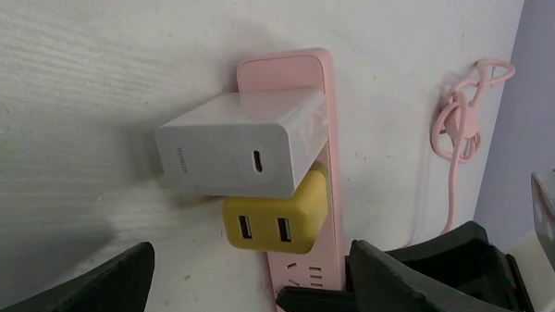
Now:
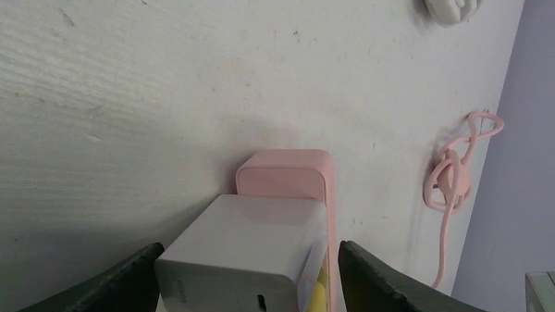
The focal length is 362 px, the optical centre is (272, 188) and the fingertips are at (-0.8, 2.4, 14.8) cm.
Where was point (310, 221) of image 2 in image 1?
[308, 101]
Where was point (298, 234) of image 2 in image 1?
[295, 106]
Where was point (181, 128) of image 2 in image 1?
[172, 23]
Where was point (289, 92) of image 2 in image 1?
[281, 3]
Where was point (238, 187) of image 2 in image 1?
[239, 84]
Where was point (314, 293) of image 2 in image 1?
[311, 174]
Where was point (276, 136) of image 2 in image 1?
[270, 47]
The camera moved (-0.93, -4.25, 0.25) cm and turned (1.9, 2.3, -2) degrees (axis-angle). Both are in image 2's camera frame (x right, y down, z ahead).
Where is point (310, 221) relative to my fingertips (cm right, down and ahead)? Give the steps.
In image 1: (308, 101)
Lens distortion: small
With the camera's turn undone = (308, 101) rotated by (-1.9, -2.3, 2) degrees = (296, 115)
Parallax in y = 115 - 221 = -106 px
Pixels from centre = 115 - 188 = -73 px
Depth = (focal length × move down - pixels from centre × move ahead) / parallax = (362 × (-4.25) - (-73) × 0.25) / (-106) = (-1538.5 - (-18.25)) / (-106) = -1520.25 / (-106) = 14.3 cm
Right of the camera = (x - centre x) × depth / focal length = (310 - 272) × 14.3 / 362 = 1.5 cm
Down from the camera = (y - centre y) × depth / focal length = (221 - 188) × 14.3 / 362 = 1.3 cm
Offset = (right, down, depth) - fingertips = (1.5, 1.3, 14.3) - (-0.8, 2.4, 14.8) = (2.3, -1.1, -0.5) cm
Is that point where the fingertips would close? maybe
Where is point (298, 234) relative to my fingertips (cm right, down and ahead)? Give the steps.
In image 1: (295, 106)
Lens distortion: small
With the camera's turn undone = (295, 106) rotated by (-1.9, -2.3, 2) degrees = (283, 119)
Parallax in y = 119 - 234 = -115 px
Pixels from centre = 119 - 188 = -69 px
Depth = (focal length × move down - pixels from centre × move ahead) / parallax = (362 × (-4.25) - (-69) × 0.25) / (-115) = (-1538.5 - (-17.25)) / (-115) = -1521.25 / (-115) = 13.2 cm
Right of the camera = (x - centre x) × depth / focal length = (298 - 272) × 13.2 / 362 = 0.9 cm
Down from the camera = (y - centre y) × depth / focal length = (234 - 188) × 13.2 / 362 = 1.7 cm
Offset = (right, down, depth) - fingertips = (0.9, 1.7, 13.2) - (-0.8, 2.4, 14.8) = (1.7, -0.7, -1.6) cm
Is that point where the fingertips would close? maybe
